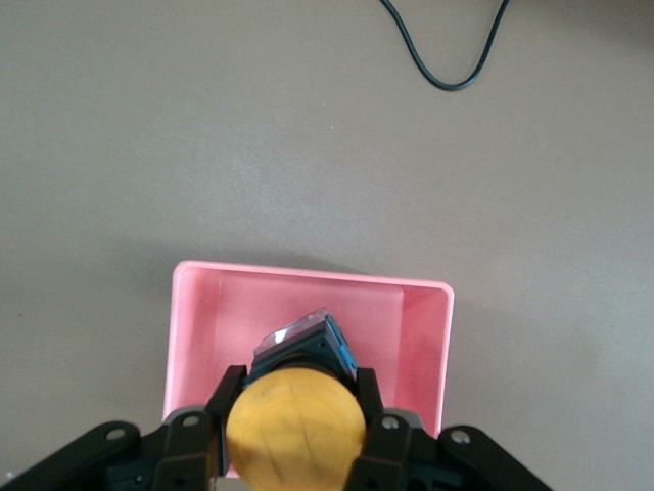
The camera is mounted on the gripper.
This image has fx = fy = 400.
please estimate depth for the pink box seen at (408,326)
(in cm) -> 26.0
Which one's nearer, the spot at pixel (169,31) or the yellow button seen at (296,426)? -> yellow button seen at (296,426)
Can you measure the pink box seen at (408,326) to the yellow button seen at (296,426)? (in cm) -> 16.7
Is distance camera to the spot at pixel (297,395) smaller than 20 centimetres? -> yes
